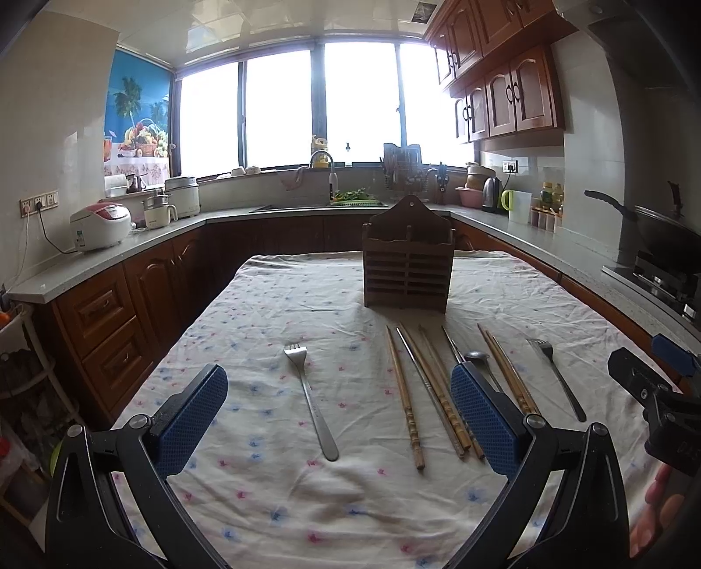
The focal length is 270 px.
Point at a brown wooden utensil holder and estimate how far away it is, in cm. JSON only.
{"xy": [407, 241], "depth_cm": 40.3}
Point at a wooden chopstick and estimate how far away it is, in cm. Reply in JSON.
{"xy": [405, 396], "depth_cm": 25.9}
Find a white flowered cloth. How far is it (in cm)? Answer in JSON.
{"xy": [259, 486], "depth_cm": 16.5}
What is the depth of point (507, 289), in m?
0.500
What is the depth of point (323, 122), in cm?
186.7
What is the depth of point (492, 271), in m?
0.607
